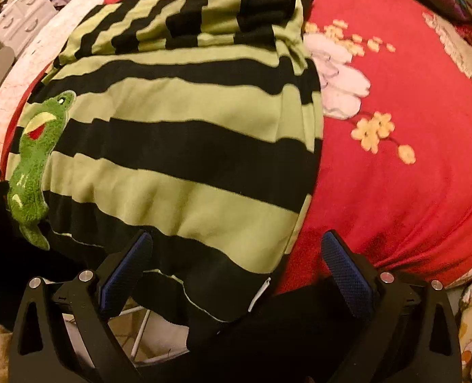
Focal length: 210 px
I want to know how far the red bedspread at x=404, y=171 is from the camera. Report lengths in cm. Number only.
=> 12.2
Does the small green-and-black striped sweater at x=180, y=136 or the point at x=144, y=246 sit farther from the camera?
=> small green-and-black striped sweater at x=180, y=136
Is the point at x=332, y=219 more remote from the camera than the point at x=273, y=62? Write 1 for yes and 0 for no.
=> 0
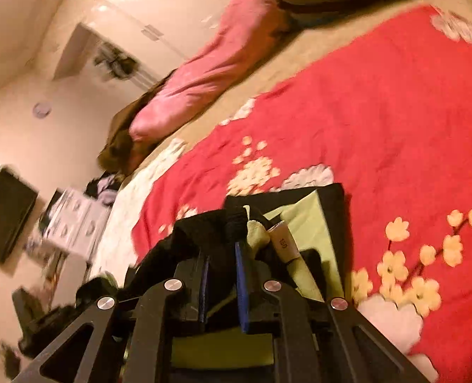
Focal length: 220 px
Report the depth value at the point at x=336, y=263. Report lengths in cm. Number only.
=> 15.6
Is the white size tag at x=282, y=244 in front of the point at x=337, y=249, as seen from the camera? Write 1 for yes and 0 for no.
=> 1
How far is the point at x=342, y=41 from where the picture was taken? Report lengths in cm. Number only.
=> 35.1
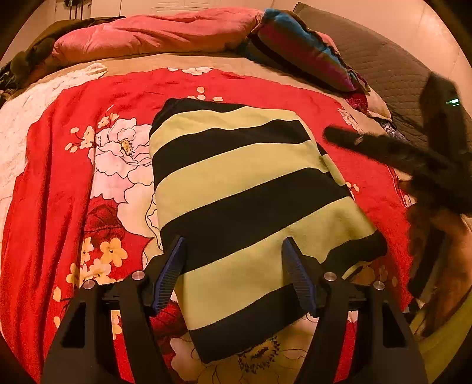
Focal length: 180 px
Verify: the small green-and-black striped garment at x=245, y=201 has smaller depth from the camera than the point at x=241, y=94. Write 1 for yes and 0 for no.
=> 1
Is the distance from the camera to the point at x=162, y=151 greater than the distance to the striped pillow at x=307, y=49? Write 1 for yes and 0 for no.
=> 0
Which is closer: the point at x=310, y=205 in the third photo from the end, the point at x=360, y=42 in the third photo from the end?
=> point at x=310, y=205 in the third photo from the end
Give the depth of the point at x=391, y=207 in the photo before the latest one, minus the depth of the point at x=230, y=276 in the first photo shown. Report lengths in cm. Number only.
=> 3.1
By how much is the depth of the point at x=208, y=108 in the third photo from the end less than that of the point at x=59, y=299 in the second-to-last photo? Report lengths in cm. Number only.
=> 85.8
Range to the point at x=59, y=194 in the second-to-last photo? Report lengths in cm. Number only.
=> 146.7
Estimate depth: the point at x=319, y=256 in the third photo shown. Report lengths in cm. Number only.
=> 12.5
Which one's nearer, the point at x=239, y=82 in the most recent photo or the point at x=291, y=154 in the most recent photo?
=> point at x=291, y=154 in the most recent photo
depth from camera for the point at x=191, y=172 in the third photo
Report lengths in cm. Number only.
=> 14.8
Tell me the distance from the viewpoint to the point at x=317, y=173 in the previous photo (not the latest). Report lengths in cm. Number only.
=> 24.2
